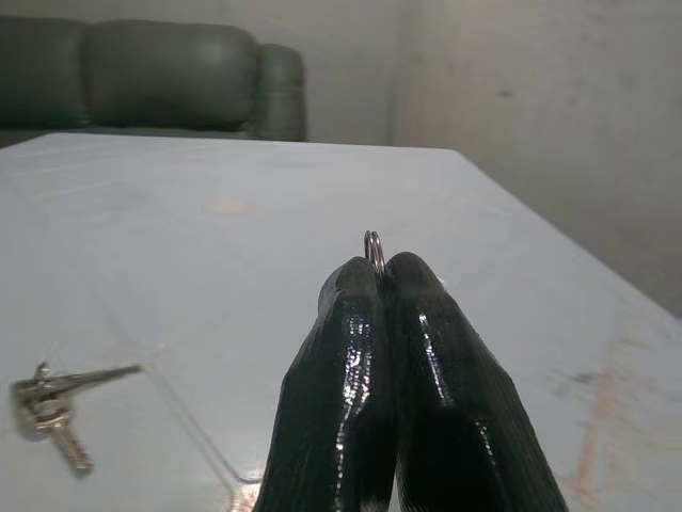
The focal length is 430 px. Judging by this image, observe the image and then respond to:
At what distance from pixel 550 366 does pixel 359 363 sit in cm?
25.0

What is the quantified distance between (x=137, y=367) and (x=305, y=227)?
0.24 meters

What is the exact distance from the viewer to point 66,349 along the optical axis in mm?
250

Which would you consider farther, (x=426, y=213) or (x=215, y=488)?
(x=426, y=213)

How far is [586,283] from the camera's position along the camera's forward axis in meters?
0.37

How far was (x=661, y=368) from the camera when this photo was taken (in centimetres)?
27.5

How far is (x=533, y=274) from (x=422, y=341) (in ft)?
1.16

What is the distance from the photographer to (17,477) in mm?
181

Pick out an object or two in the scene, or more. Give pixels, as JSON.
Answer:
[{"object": "small metal ring", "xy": [374, 251]}]

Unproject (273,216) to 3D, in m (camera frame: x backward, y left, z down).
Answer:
(-0.470, 0.073, -0.044)

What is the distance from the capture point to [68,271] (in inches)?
13.09

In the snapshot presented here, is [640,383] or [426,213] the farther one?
[426,213]

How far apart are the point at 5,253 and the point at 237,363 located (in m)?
0.25

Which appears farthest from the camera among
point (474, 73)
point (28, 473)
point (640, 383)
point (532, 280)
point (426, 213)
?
point (474, 73)

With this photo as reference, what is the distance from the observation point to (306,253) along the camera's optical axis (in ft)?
1.28

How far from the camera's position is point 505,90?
0.84 metres

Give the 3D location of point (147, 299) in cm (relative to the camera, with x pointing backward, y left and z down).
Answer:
(-30.5, 13.7, 3.0)

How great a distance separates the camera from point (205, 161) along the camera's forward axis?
0.81 meters
